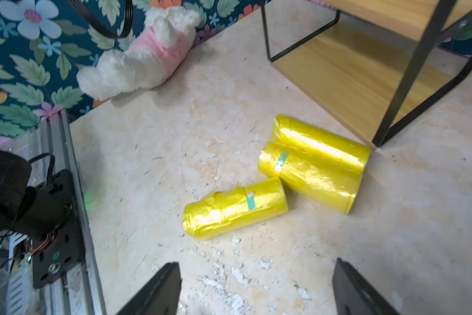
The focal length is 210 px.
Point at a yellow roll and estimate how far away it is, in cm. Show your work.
Pixel: (227, 210)
Opposite edges: (183, 223), (284, 191)
Size in pixels = √((284 - 183)² + (223 - 191)²) = 106 px
True size ≈ 13.6 cm
Depth = focal length × true size / size in pixels = 210 × 13.6 / 106 = 26.9 cm
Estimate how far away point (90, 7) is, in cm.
46.9
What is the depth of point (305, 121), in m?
0.38
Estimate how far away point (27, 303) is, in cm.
30.3
